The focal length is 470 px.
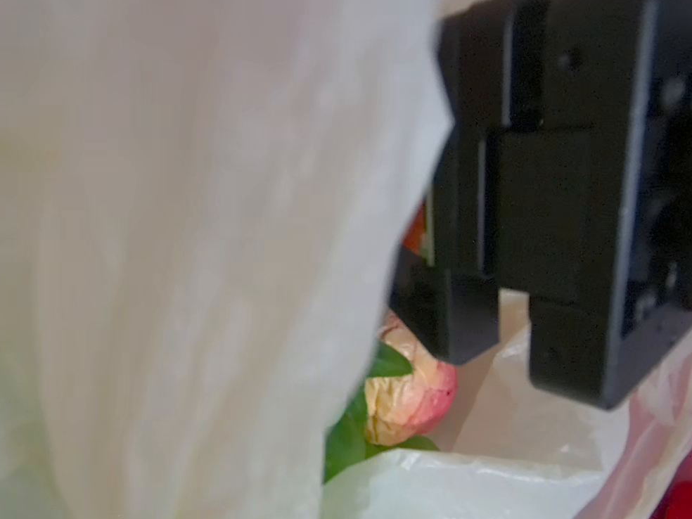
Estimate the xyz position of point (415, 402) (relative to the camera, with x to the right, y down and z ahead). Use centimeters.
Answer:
(2.1, 4.4, 15.8)

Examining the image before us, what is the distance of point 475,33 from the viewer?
3.80 inches

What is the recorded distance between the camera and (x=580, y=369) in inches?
3.73

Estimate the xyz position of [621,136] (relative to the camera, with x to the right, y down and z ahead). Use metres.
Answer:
(0.040, -0.017, 0.084)

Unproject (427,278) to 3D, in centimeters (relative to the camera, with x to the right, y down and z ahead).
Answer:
(1.8, 0.5, 11.7)

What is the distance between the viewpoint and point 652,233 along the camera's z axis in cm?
9.6

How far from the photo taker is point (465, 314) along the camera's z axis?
0.115 m

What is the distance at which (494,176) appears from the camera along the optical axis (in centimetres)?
10.0

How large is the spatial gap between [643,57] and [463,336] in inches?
2.27

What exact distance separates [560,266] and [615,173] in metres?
0.016

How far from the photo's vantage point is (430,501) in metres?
0.119

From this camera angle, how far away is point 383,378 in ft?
0.508

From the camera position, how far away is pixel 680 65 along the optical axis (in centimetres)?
9.1

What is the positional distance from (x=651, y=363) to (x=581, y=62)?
55 millimetres

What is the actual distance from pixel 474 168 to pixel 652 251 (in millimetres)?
33

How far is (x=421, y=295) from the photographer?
0.120m
